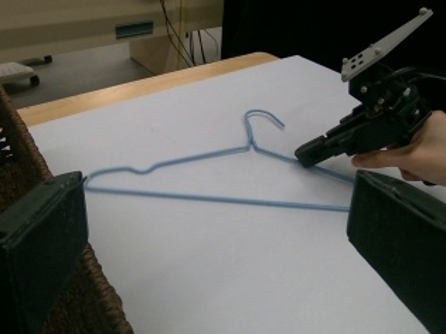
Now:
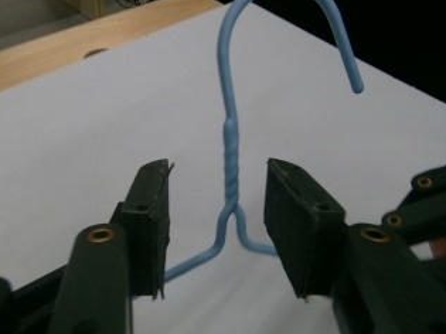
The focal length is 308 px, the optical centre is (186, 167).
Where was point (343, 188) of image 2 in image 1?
hidden
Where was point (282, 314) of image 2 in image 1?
[314, 186]
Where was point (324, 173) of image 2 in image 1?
hidden
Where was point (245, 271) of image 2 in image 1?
[294, 169]
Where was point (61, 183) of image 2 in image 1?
[195, 129]
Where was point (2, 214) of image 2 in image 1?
[168, 136]
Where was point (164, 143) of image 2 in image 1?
[248, 119]
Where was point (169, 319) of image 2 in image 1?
[254, 180]
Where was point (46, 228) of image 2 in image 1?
[190, 143]
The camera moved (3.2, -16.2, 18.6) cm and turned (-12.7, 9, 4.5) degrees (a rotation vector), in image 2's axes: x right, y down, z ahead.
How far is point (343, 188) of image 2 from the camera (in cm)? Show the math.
Same point in image 1: hidden, so can't triangulate
Depth ≈ 26.0 cm
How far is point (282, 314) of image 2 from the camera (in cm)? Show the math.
Same point in image 1: (314, 186)
Lens distortion: small
With the camera's turn undone = (314, 186) rotated by (12.7, -9, -4.5) degrees = (260, 110)
Shift in y = 110 - 314 = -204 px
Pixels from centre = 110 - 167 = -57 px
Depth = (focal length · move down - pixels from centre · move ahead) / shift = (308 · (-16.2) - (-57) · 18.6) / (-204) = (-4989.6 - (-1060.2)) / (-204) = -3929.4 / (-204) = 19.3 cm
